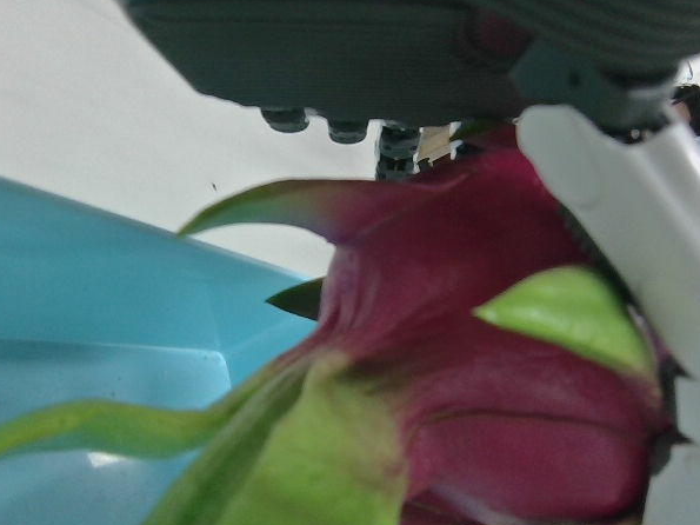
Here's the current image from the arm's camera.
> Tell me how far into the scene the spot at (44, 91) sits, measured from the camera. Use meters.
Maybe 0.334 m.
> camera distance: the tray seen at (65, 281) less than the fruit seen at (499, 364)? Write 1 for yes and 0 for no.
0
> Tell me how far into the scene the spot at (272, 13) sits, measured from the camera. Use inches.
Looks like 3.0 in.
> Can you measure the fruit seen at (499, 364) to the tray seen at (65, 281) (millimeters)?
roughly 186 mm
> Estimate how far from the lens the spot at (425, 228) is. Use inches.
Somewhere near 4.3 in.
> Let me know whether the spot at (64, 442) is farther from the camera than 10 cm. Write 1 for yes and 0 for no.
1
